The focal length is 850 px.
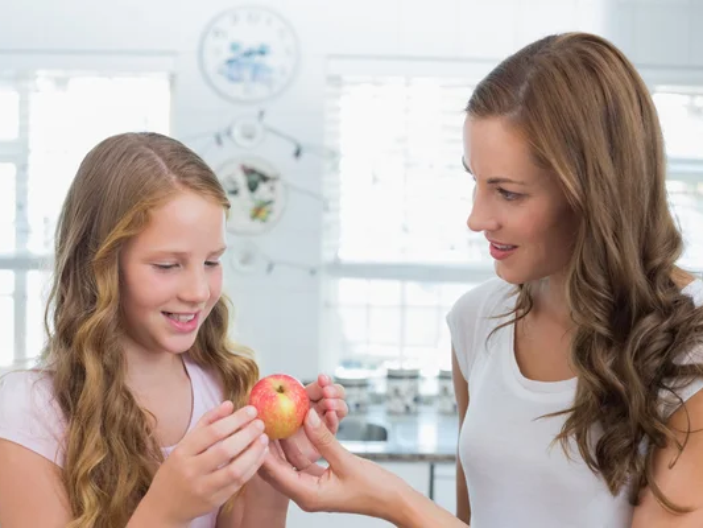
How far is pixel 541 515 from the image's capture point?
50.7 inches

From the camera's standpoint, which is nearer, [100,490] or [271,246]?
[100,490]

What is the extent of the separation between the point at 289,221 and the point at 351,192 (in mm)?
321

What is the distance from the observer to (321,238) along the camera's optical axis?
3.96m

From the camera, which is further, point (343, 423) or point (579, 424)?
point (343, 423)

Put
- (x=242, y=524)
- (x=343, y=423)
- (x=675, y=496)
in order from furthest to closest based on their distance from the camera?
(x=343, y=423) → (x=242, y=524) → (x=675, y=496)

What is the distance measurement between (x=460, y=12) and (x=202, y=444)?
3.22 m

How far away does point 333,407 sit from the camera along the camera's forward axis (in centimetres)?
136

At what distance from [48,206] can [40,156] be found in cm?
24

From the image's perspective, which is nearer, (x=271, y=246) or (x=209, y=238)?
(x=209, y=238)

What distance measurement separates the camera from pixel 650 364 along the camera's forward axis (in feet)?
3.93

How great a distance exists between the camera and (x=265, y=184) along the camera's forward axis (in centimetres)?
390

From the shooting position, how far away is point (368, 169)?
3.99 metres

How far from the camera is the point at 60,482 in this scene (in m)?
1.21

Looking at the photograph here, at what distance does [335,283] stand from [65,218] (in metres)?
2.71

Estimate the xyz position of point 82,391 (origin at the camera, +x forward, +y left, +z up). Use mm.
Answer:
(1277, 404, -191)

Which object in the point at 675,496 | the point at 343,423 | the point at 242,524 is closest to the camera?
the point at 675,496

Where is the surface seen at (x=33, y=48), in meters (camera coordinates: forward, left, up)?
(3.93, 1.47, 1.00)

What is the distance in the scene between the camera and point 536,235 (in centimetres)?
122

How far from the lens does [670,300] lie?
47.8 inches

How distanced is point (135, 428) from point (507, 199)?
66 cm

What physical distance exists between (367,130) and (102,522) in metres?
2.97

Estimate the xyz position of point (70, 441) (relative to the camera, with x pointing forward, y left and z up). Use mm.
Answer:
(1233, 407, -257)
